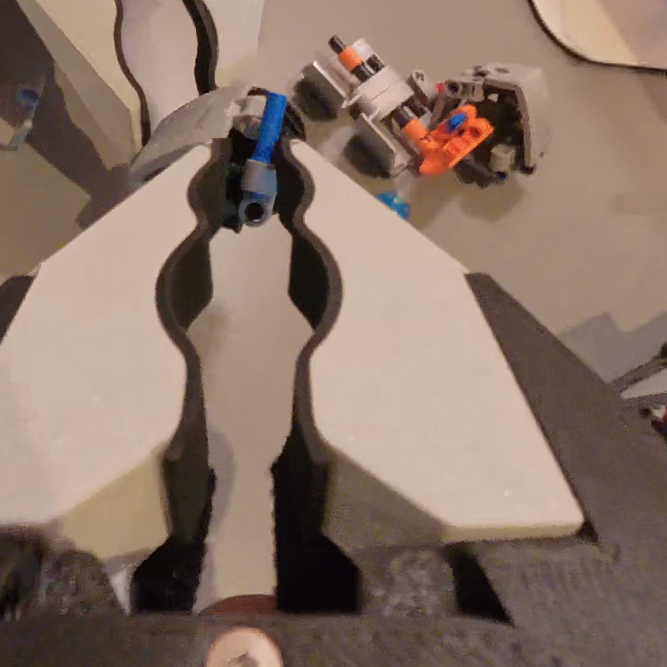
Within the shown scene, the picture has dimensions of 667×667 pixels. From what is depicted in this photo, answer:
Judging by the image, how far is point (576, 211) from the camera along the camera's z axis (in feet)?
0.999

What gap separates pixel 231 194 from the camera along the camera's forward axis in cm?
14.7

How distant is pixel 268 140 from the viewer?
0.141 meters

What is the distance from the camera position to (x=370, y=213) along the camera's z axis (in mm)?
107

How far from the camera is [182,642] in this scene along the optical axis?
0.182ft

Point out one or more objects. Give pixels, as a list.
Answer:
- grey panel [188, 129]
- blue pin [261, 155]

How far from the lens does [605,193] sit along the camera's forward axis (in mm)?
317

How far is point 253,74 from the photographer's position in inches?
9.93

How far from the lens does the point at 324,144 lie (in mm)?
257
